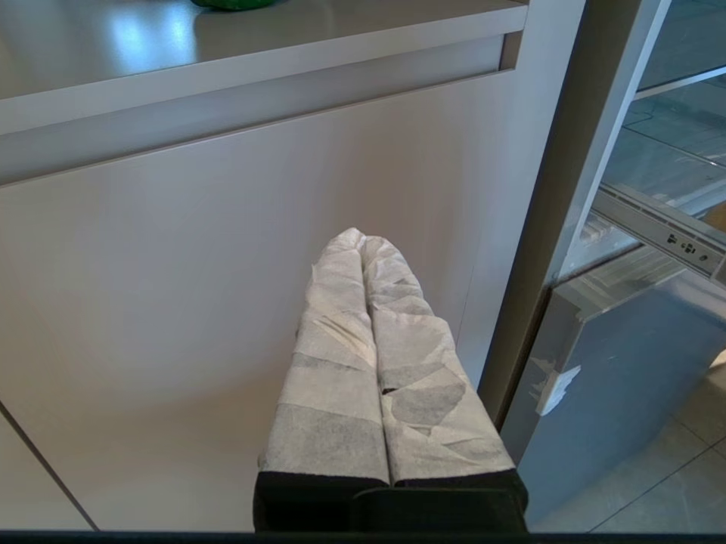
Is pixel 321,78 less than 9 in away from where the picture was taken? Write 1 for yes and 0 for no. 0
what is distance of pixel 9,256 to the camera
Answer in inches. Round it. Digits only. 10
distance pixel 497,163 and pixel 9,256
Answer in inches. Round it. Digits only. 17
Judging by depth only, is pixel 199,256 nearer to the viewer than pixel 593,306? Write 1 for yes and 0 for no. 1
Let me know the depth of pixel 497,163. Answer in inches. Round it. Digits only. 20
